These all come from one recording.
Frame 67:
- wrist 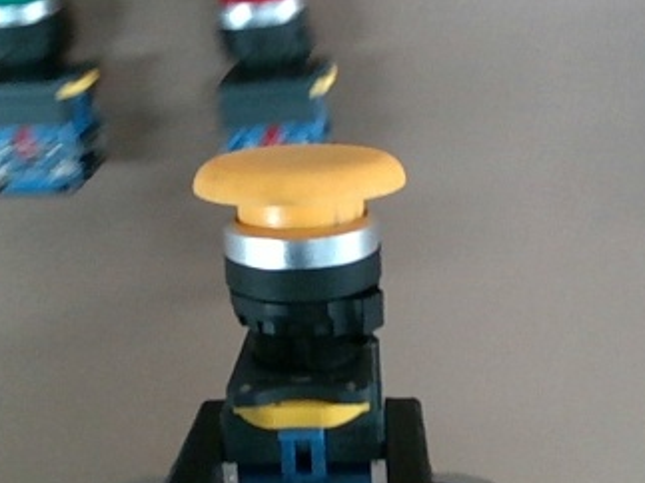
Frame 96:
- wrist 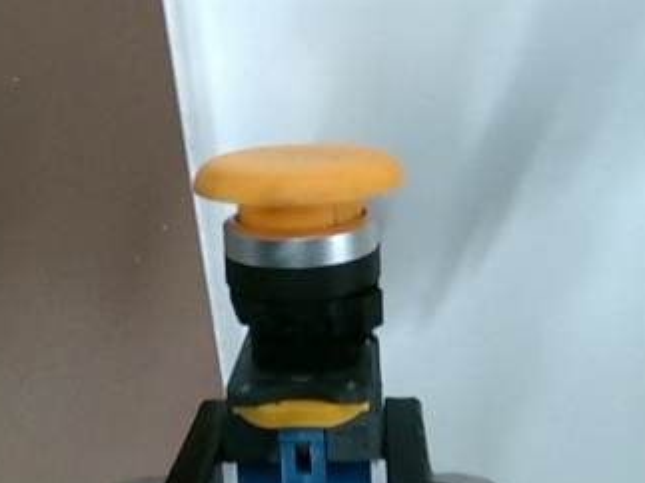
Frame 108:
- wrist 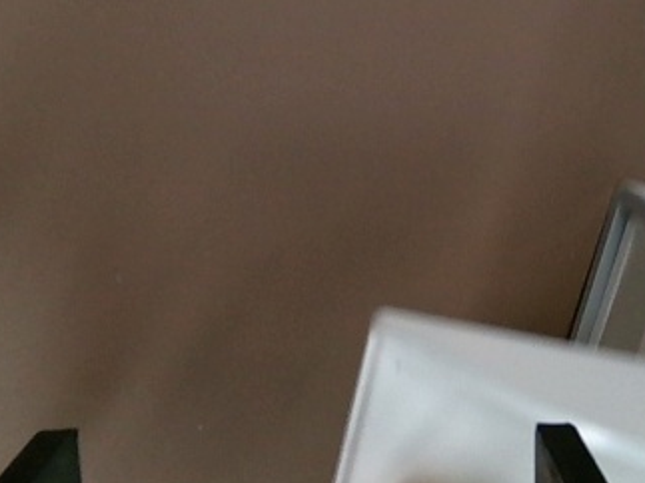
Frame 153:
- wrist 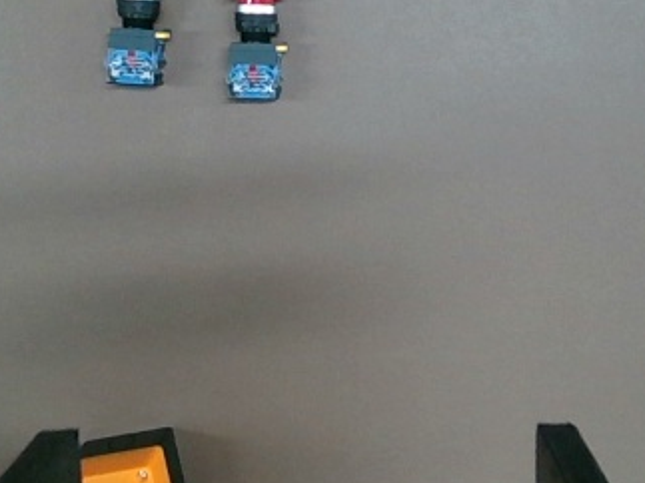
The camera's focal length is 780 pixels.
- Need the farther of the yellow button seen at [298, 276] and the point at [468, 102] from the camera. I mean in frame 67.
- The point at [468, 102].
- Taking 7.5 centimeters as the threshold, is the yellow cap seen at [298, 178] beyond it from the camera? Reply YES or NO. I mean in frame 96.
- YES.
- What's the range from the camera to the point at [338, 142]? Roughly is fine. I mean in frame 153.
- Its depth is about 56 centimeters.
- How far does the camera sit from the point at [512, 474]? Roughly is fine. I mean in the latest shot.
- 61 centimeters.
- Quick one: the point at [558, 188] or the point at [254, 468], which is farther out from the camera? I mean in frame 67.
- The farther one is the point at [558, 188].
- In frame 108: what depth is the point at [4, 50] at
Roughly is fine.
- It's 43 centimeters away.
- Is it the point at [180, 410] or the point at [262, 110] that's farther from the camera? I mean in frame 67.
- The more distant is the point at [180, 410].
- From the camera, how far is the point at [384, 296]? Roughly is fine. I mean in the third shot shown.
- I'd estimate 47 centimeters.
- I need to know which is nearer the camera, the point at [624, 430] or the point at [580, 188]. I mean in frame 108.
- It's the point at [624, 430].
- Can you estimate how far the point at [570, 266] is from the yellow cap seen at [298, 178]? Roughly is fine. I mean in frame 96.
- 20 centimeters or so.
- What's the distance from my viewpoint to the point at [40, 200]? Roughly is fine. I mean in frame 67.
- Approximately 31 centimeters.
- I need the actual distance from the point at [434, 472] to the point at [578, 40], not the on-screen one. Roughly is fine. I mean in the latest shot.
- My estimate is 34 centimeters.
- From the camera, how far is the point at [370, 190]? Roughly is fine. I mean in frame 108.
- The point at [370, 190] sits about 45 centimeters away.
